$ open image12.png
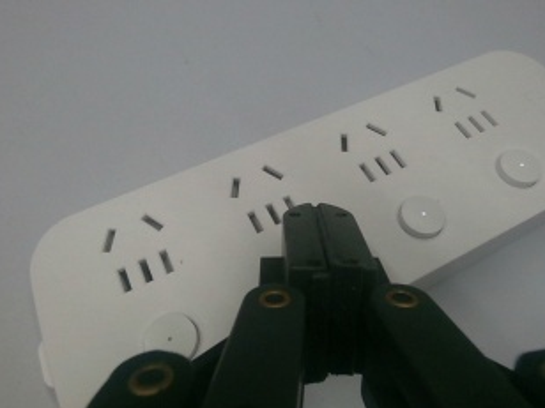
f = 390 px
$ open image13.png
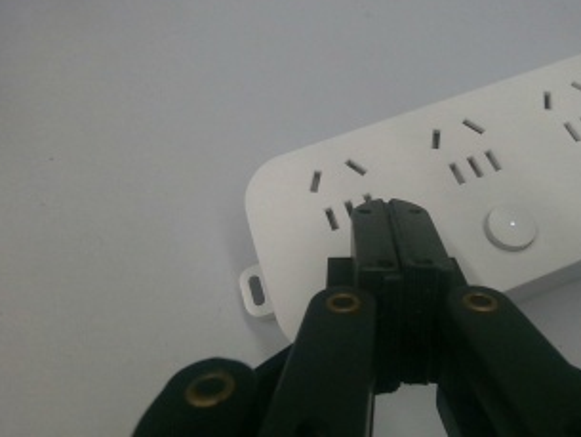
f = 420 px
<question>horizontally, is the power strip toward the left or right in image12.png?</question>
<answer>Right</answer>
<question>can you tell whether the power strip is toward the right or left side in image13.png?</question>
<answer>Right</answer>
